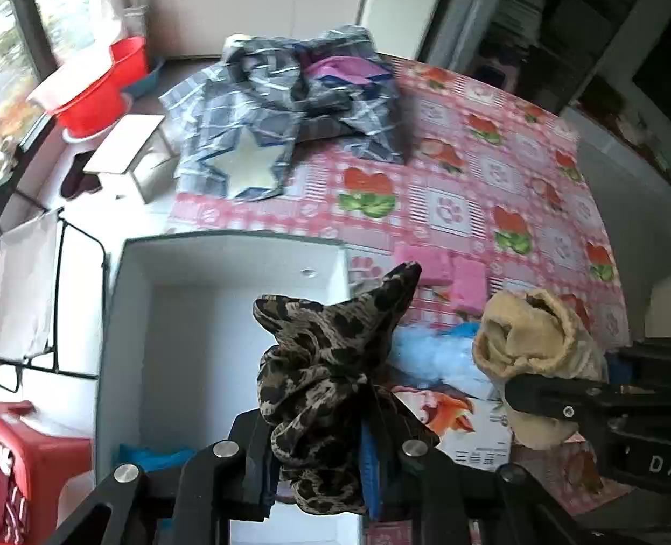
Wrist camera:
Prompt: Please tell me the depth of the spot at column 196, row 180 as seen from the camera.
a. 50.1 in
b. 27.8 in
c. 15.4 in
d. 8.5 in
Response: c.

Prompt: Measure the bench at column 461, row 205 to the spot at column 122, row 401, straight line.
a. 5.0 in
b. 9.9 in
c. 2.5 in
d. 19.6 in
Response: d.

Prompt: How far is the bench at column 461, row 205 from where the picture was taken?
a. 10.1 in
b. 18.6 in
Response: b.

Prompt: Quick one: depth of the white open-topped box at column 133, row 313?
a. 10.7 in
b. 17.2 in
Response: a.

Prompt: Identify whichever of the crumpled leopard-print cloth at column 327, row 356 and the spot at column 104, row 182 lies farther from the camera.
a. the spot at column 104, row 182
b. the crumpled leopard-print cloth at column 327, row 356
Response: a.

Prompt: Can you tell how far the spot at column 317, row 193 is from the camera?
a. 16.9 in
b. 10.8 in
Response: a.

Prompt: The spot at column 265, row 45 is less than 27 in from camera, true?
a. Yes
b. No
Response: a.

